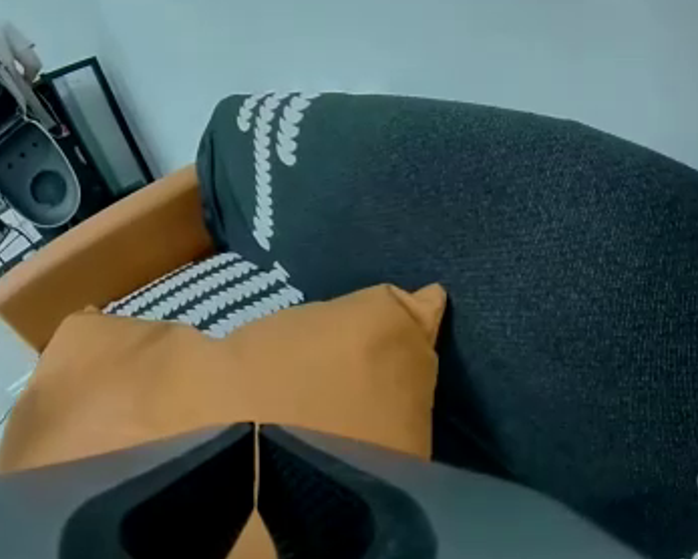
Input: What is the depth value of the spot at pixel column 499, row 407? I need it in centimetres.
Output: That's 28.3 centimetres.
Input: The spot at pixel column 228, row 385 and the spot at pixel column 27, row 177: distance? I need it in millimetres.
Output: I get 1395 millimetres.
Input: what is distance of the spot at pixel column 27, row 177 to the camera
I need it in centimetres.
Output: Depth: 75.0 centimetres.
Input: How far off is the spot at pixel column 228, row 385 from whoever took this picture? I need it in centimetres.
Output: Looks like 19.4 centimetres.
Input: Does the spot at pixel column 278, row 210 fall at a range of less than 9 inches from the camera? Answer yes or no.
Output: no
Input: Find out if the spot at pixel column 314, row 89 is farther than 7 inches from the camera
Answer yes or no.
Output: yes
